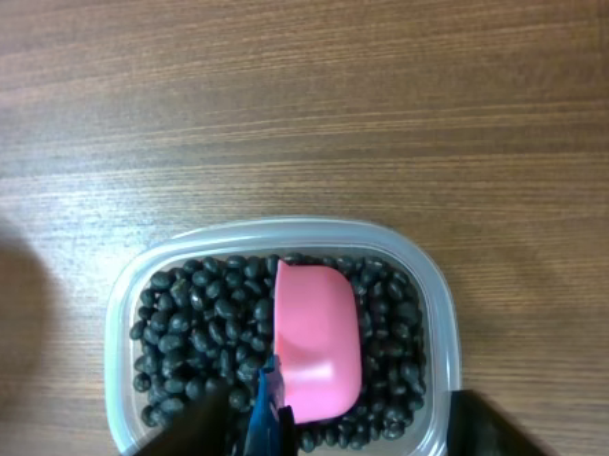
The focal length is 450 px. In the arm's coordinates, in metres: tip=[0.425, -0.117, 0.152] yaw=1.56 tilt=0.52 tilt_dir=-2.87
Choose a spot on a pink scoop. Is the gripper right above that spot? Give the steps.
Pink scoop: pixel (316, 317)
Where the gripper would land: (386, 336)
Error right in the image ≈ -0.027 m
Error up in the image ≈ 0.011 m
Image right, in the arm's axes = (cos(yaw), sin(yaw)) = (cos(1.56), sin(1.56)) = (0.011, 1.000)
Image up, in the arm's axes = (-sin(yaw), cos(yaw)) = (-1.000, 0.011)
Move = error right × image right + error up × image up = -0.027 × (0.011, 1.000) + 0.011 × (-1.000, 0.011) = (-0.011, -0.027) m
Goal = tip + move = (0.425, -0.117) + (-0.011, -0.027) = (0.414, -0.144) m
Length of the move = √((-0.011)² + (-0.027)²) = 0.029 m
Lined up (within 0.02 m)? 0.029 ≥ 0.02, so no
